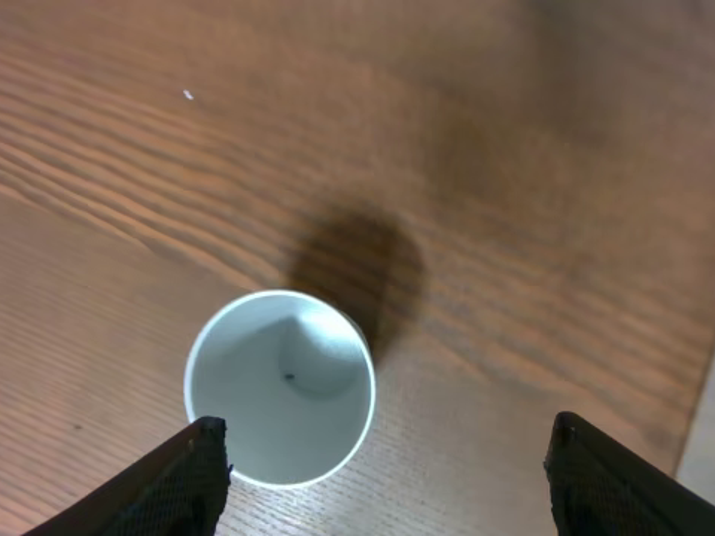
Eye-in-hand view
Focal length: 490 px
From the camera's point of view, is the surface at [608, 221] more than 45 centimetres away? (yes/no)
No
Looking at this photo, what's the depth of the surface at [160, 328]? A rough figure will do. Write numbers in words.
Twenty-eight centimetres
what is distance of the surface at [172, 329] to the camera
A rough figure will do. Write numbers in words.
Twenty-eight centimetres
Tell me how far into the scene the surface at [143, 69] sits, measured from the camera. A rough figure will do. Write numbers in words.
Twenty-nine centimetres
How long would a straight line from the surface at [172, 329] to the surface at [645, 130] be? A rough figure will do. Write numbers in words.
Twenty-nine centimetres
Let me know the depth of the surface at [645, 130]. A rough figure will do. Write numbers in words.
Twenty-six centimetres
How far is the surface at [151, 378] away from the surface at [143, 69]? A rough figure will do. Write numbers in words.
Eighteen centimetres
